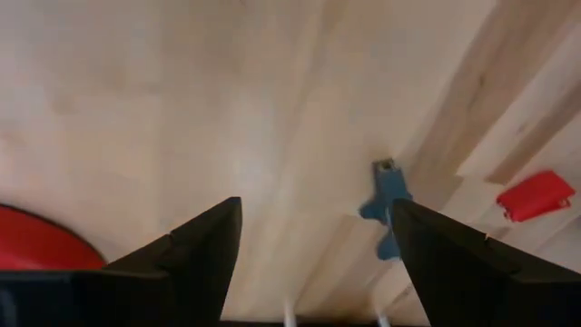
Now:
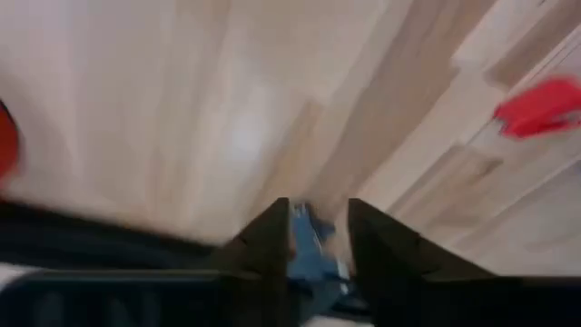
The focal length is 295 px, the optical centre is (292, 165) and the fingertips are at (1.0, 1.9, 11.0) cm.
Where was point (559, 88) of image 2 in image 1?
[547, 179]
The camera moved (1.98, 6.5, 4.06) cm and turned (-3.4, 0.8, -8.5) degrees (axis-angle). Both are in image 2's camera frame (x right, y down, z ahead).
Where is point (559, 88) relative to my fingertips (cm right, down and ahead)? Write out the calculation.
Match in image 1: (547, 179)
Lens distortion: small
Corrected for the turn = (547, 179) rotated by (3.4, -0.8, 8.5) degrees = (535, 198)
Shift in y = 198 - 88 = 110 px
Pixels from centre = 198 - 165 = 33 px
Depth = (focal length * move down - pixels from centre * move ahead) / shift = (295 * 6.5 - 33 * 4.06) / 110 = (1917.5 - 133.98) / 110 = 1783.52 / 110 = 16.2 cm
Right of the camera: about 14.9 cm
Down from the camera: about -4.3 cm
From the fingertips = (right, down, depth) - fingertips = (14.9, -4.3, 16.2) - (1.0, 1.9, 11.0) = (13.9, -6.2, 5.2) cm
Between the fingers? no
